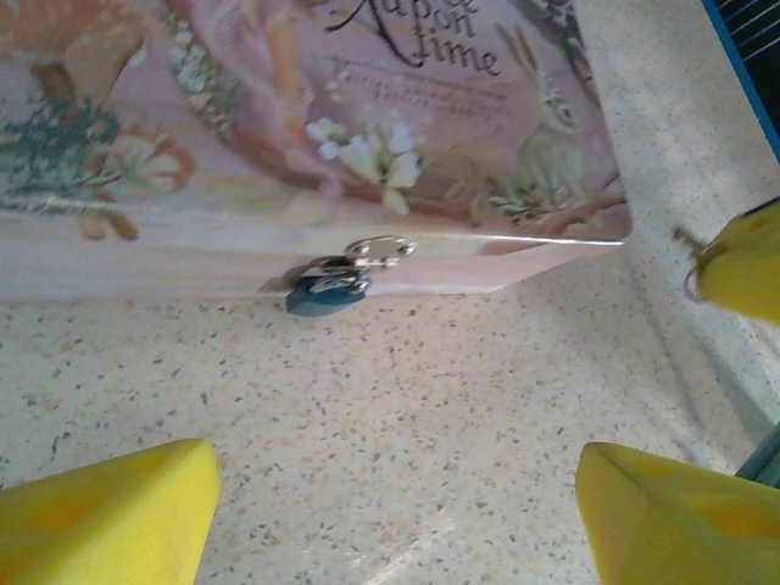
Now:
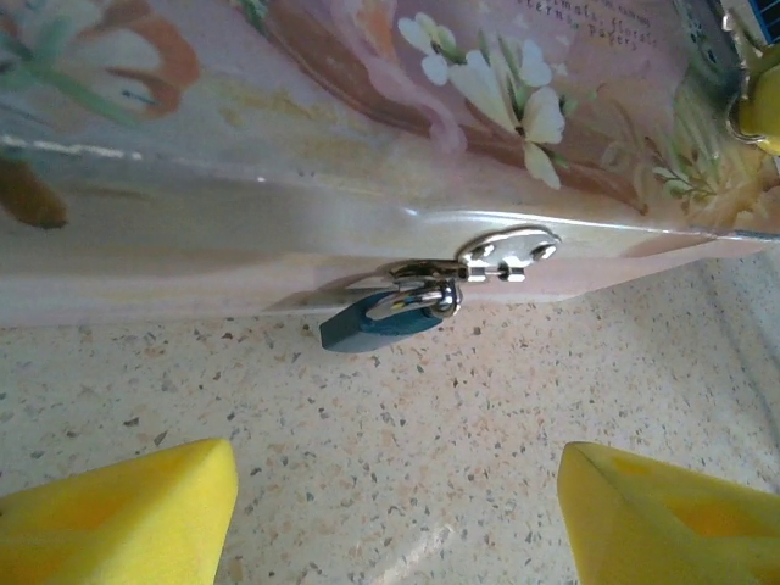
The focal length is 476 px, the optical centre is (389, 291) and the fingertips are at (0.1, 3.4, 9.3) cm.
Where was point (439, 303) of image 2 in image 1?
[354, 284]
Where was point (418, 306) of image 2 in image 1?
[341, 285]
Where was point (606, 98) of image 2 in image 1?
[457, 154]
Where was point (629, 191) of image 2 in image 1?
[464, 213]
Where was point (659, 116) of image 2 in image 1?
[503, 162]
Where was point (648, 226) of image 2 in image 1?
[479, 234]
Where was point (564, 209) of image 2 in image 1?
[409, 226]
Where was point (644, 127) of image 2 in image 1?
[487, 171]
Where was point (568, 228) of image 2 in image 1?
[416, 236]
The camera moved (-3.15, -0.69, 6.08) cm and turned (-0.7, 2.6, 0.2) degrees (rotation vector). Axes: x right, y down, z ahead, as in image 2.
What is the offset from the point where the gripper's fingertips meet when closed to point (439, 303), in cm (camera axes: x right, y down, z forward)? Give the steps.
Same point in image 1: (354, 284)
Lens distortion: small
With the camera's turn undone = (354, 284) rotated by (0.7, -2.6, -0.2) degrees = (332, 278)
Disparity in x = 332 − 439 = -107 px
Pixels from centre = 332 − 389 = -57 px
Depth = (focal length × move right − pixels from centre × move ahead) / disparity = (476 × (-3.15) − (-57) × 6.08) / (-107) = (-1499.4 − (-346.56)) / (-107) = -1152.84 / (-107) = 10.8 cm
Right of the camera = (x − centre x) × depth / focal length = (439 − 389) × 10.8 / 476 = 1.1 cm
Down from the camera = (y − centre y) × depth / focal length = (303 − 291) × 10.8 / 476 = 0.3 cm
Offset = (right, down, depth) − fingertips = (1.1, 0.3, 10.8) − (0.1, 3.4, 9.3) = (1.0, -3.1, 1.5) cm
Would closing now pinch that exact spot? no
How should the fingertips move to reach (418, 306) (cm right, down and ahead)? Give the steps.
Same point in image 1: (341, 285)
Lens distortion: small
With the camera's turn undone = (341, 285) rotated by (0.7, -2.6, -0.2) degrees = (319, 279)
Disparity in x = 319 − 418 = -99 px
Pixels from centre = 319 − 389 = -70 px
Depth = (focal length × move right − pixels from centre × move ahead) / disparity = (476 × (-3.15) − (-70) × 6.08) / (-99) = (-1499.4 − (-425.6)) / (-99) = -1073.8 / (-99) = 10.8 cm
Right of the camera = (x − centre x) × depth / focal length = (418 − 389) × 10.8 / 476 = 0.7 cm
Down from the camera = (y − centre y) × depth / focal length = (306 − 291) × 10.8 / 476 = 0.3 cm
Offset = (right, down, depth) − fingertips = (0.7, 0.3, 10.8) − (0.1, 3.4, 9.3) = (0.6, -3.1, 1.5) cm
Would closing now pinch that exact spot? no
